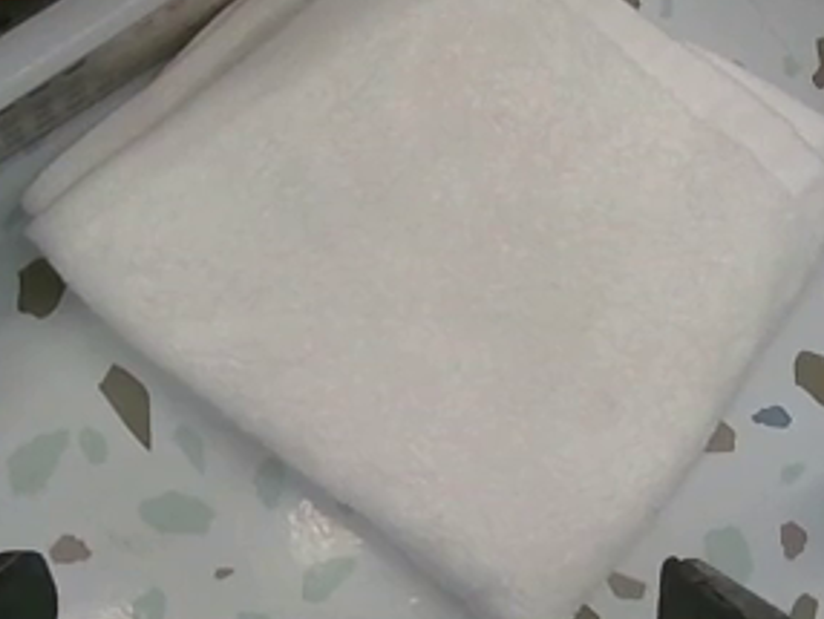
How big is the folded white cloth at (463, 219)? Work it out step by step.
True size: about 18.3 cm
Endpoints: (217, 22), (716, 422)
Apparent size = sqrt((716 - 217)^2 + (422 - 22)^2) = 640 px
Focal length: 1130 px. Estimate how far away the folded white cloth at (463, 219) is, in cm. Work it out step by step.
Depth = focal length * true size / apparent size = 1130 * 18.3 / 640 = 32.3 cm
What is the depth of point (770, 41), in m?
0.375
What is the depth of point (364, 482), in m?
0.300
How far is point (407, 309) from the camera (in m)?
0.312
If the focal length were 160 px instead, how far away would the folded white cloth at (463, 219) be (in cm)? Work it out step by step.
Depth = focal length * true size / apparent size = 160 * 18.3 / 640 = 4.6 cm
